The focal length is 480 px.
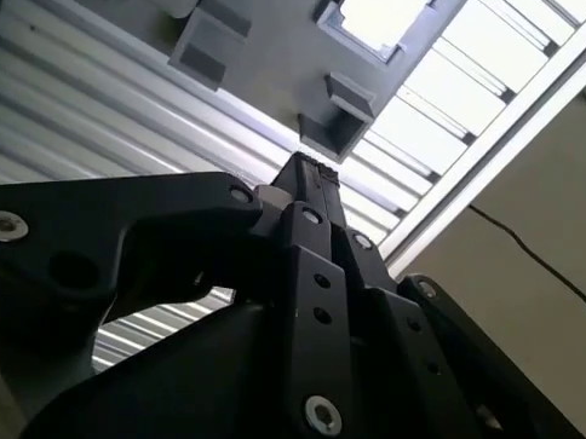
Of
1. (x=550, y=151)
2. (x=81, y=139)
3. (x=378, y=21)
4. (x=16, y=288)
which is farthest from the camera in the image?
(x=550, y=151)

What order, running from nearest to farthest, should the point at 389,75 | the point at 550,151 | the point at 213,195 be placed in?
1. the point at 213,195
2. the point at 389,75
3. the point at 550,151

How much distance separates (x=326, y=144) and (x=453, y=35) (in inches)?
4.41

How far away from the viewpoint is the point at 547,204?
4.444 feet

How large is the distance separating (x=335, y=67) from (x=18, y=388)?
289 millimetres

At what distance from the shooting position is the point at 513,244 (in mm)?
1444

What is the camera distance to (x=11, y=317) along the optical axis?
0.220 feet

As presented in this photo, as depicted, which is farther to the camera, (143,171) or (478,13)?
(143,171)

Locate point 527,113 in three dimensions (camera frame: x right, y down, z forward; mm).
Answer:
(172, -78, 347)

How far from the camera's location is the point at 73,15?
30.1 cm

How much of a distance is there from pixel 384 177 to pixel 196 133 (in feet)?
0.482

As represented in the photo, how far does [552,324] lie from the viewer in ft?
5.392

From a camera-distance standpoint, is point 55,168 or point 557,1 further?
point 55,168

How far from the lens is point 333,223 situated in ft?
0.415

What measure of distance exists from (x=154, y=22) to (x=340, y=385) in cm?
28.9

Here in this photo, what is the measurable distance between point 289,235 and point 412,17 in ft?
0.763

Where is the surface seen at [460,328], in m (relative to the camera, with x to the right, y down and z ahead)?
(0.036, 0.023, 0.103)

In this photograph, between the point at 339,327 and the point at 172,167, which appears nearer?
the point at 339,327

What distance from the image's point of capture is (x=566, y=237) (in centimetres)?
142.5

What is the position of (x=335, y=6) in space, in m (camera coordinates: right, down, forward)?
(0.026, -0.131, 0.287)

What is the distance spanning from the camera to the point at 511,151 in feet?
1.181

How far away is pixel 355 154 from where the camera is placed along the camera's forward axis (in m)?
0.361

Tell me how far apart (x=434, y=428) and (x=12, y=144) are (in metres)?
0.373
